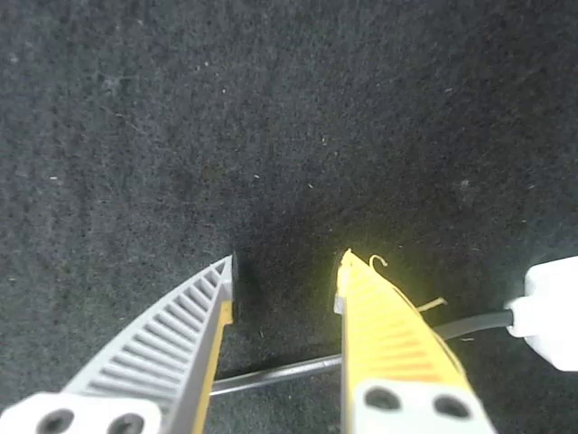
the spot at pixel <24, 41> camera depth: 113 mm
the spot at pixel <363, 198> camera range: 123 mm
the spot at pixel <34, 288> depth value: 126 mm
range to the spot at pixel <265, 128>: 118 mm
range the spot at pixel <34, 288> to the spot at pixel <184, 98>: 74 mm
